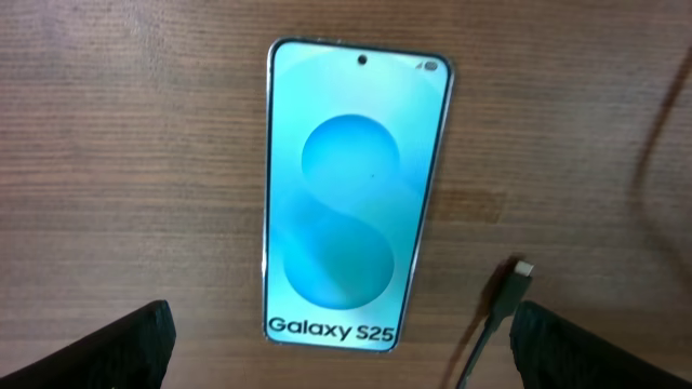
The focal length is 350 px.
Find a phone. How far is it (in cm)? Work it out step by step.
Pixel: (359, 97)
Endpoints: (266, 188), (427, 202)
Size in pixels = √((427 - 266)² + (202 - 188)²) = 162 px
True size ≈ 6.9 cm
Distance = focal length × true size / size in pixels = 350 × 6.9 / 162 = 14.9 cm
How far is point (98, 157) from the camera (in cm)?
15.2
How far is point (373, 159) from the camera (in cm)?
14.5
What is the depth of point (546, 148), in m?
0.154
